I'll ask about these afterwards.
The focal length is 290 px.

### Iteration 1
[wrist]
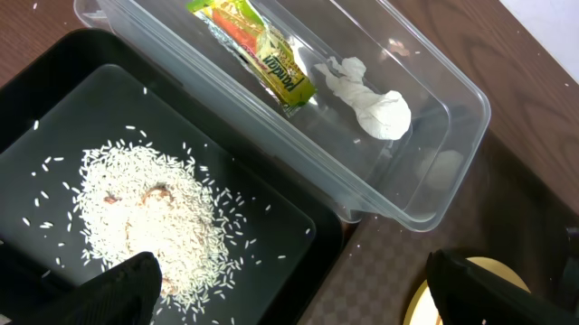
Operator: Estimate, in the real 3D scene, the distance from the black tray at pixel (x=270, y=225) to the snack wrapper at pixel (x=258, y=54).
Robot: About 16.3 cm, straight-line.

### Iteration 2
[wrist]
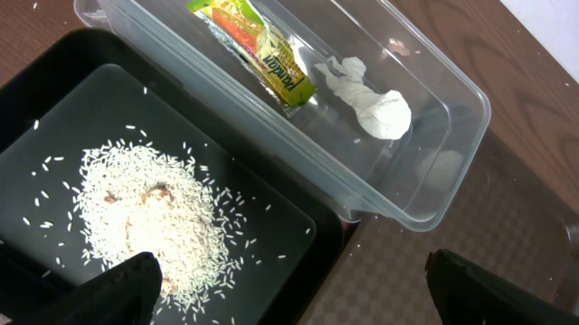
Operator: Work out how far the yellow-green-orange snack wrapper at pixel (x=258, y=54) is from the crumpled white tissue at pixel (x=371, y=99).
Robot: I'd say 11.6 cm.
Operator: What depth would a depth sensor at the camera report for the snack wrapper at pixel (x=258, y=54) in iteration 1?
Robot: Its depth is about 27.8 cm.
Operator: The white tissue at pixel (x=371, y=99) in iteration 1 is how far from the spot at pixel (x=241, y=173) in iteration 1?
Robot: roughly 14.3 cm

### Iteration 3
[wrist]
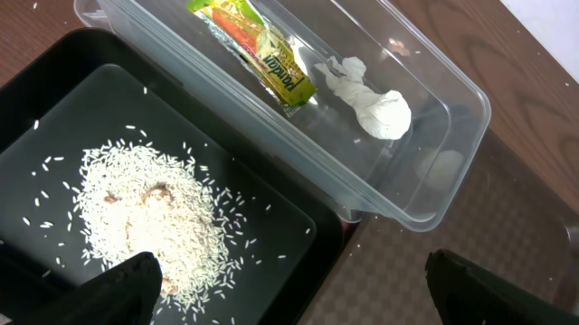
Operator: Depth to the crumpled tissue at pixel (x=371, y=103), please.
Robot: 28.3 cm or so.
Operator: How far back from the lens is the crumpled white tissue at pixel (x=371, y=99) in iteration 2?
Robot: Depth: 28.2 cm.

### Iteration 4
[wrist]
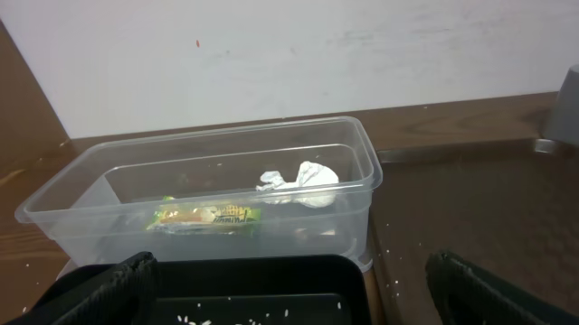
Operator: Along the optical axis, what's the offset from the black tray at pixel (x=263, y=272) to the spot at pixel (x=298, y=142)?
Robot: 8.5 cm behind.
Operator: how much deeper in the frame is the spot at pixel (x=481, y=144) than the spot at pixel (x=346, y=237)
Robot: The spot at pixel (x=481, y=144) is 16.1 cm farther back.
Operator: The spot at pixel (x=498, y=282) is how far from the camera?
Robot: 6.9 cm, roughly.
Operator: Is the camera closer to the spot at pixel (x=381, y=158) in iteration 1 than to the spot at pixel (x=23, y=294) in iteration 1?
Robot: no
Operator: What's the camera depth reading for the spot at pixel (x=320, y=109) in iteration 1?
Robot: 30.1 cm or so.
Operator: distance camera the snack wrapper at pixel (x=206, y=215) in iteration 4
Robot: I'd estimate 24.1 cm.
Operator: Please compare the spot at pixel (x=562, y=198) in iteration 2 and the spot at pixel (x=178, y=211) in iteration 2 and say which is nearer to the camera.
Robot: Pretty sure it's the spot at pixel (x=178, y=211) in iteration 2.
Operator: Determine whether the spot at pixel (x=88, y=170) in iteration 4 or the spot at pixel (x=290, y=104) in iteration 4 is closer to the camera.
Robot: The spot at pixel (x=88, y=170) in iteration 4 sits closer.
